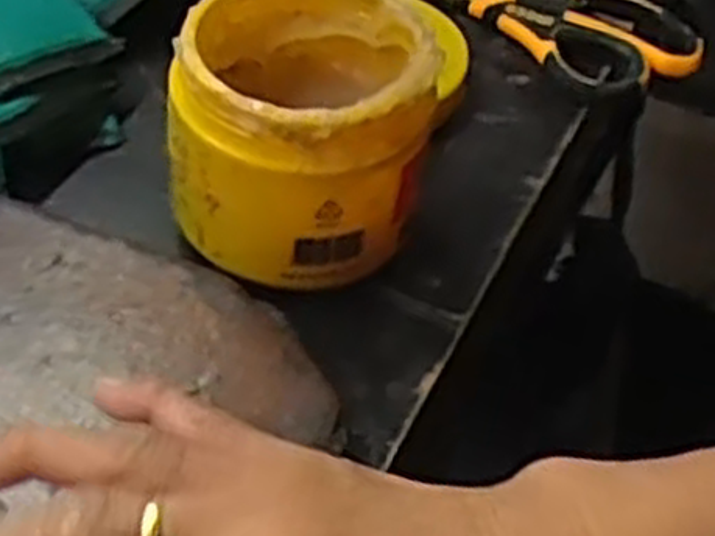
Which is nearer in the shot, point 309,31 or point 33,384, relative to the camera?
point 33,384

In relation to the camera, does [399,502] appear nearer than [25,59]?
Yes

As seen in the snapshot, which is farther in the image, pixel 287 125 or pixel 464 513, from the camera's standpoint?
pixel 287 125

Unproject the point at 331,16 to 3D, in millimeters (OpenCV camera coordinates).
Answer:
(-10, -96, 456)

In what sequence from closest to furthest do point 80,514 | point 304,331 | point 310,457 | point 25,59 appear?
point 80,514, point 310,457, point 304,331, point 25,59

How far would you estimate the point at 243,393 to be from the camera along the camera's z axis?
15.39 inches

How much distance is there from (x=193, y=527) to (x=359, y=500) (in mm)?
41

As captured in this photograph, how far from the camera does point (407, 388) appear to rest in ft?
1.381

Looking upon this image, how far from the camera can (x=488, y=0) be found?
1.916 ft

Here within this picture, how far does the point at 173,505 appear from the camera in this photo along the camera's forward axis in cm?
29.5

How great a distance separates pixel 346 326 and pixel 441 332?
3.7 centimetres

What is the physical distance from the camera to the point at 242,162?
15.96 inches

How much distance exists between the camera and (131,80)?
1.691ft

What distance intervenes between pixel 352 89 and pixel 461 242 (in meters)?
0.075

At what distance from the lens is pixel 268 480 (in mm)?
308

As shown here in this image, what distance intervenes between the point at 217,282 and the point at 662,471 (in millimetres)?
174

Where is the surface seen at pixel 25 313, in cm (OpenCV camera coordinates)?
(-11.3, 1.6, 40.8)

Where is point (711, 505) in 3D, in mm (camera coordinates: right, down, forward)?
(92, 62, 314)

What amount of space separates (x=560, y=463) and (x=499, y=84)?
0.266 m

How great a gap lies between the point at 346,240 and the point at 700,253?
1.008 meters

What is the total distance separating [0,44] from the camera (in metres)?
0.470

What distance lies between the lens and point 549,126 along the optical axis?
1.746 ft

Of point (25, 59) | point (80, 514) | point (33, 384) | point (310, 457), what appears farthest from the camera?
point (25, 59)
